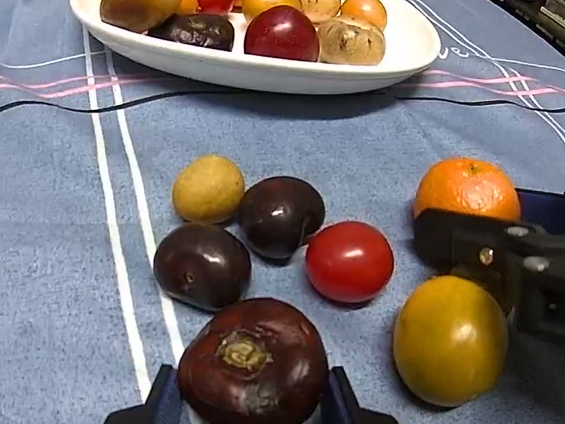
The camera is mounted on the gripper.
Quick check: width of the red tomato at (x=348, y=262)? The red tomato at (x=348, y=262): about 0.031 m.
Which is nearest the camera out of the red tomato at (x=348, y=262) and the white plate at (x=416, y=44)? Closer: the red tomato
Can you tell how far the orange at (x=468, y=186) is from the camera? Looks like 0.146 m.
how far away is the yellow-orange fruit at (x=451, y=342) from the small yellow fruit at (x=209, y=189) Roughly 0.096 m in a straight line.
